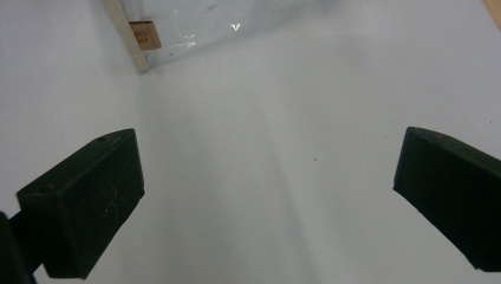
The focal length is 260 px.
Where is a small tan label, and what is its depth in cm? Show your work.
Location: (145, 36)
Endpoints: (135, 38), (155, 30)
Apparent size = √((155 − 135)² + (38 − 30)²) = 22 px
Physical size ≈ 1.8 cm
Depth = focal length × physical size ÷ apparent size = 260 × 1.8 ÷ 22 = 21.3 cm
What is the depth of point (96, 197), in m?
0.065
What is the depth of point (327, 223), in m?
0.219
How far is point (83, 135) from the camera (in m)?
0.236
